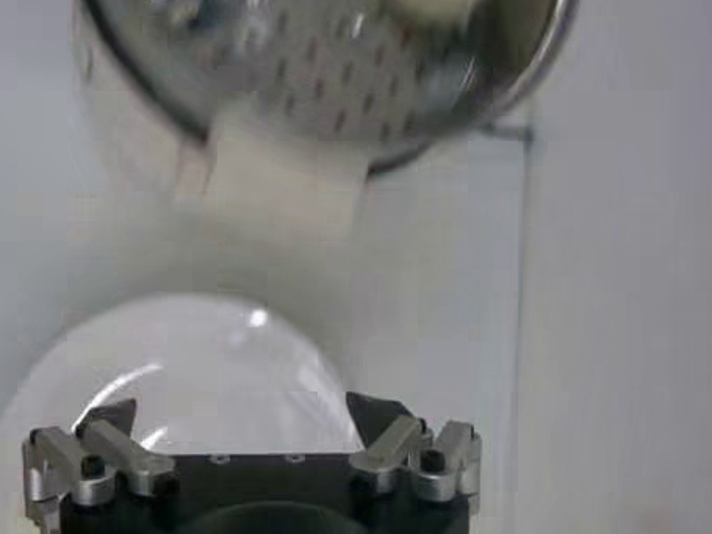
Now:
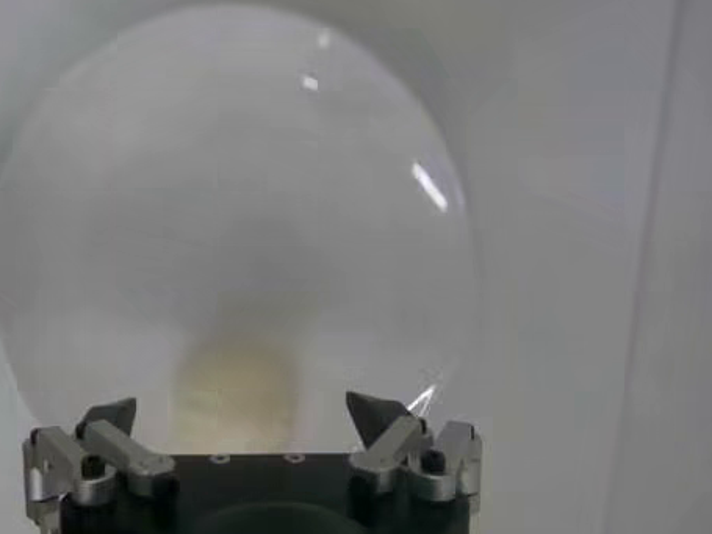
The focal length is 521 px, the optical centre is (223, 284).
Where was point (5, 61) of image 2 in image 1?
out of view
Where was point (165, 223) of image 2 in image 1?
hidden
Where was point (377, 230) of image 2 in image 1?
[288, 444]
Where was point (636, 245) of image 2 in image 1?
[505, 424]
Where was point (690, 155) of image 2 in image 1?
[540, 352]
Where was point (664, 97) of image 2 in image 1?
[516, 305]
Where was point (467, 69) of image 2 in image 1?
[355, 304]
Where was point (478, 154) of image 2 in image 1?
[368, 369]
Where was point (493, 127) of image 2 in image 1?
[380, 346]
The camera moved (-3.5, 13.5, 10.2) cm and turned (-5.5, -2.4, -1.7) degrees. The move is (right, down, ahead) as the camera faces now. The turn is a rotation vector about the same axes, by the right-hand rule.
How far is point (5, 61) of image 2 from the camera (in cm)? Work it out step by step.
In image 1: out of view, so can't triangulate
Depth ≈ 30.7 cm
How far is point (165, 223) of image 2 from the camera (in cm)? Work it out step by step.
In image 1: hidden, so can't triangulate
Depth ≈ 32.9 cm
